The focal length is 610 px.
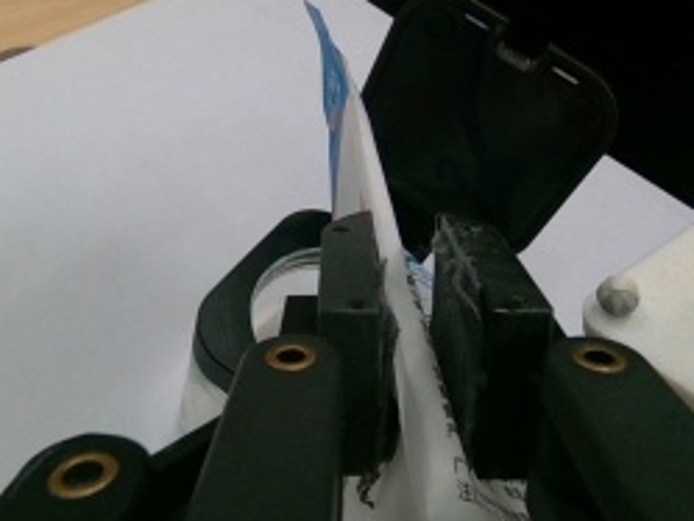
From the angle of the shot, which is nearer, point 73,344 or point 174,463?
point 174,463

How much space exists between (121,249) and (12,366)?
69mm

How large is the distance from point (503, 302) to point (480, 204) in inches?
4.84

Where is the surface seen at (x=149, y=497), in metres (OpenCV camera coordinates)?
(-0.020, 0.024, 0.061)

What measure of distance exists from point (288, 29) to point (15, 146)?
20.1 centimetres

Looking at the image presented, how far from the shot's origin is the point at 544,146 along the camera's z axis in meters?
0.18

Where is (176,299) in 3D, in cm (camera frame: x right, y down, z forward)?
(-7.6, 1.7, 27.1)

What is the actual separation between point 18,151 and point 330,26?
234 millimetres

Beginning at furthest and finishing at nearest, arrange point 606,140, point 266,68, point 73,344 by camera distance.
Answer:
point 266,68 > point 73,344 > point 606,140

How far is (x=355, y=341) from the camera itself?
3.22 inches

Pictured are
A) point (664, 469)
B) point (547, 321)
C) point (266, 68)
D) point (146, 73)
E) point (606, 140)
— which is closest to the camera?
point (664, 469)

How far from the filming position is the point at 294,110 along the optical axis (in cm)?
36.9

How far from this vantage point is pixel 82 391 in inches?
9.29

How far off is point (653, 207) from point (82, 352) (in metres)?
0.37

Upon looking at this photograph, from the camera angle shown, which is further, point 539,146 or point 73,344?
point 73,344

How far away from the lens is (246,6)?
420 millimetres

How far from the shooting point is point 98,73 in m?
0.34

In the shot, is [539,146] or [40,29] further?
[40,29]

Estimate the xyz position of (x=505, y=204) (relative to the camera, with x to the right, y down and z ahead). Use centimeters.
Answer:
(5.1, -1.8, 19.4)

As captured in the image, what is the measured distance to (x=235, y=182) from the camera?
321 millimetres

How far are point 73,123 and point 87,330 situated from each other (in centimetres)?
12.4

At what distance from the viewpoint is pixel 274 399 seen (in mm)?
67

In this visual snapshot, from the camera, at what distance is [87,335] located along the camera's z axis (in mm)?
249
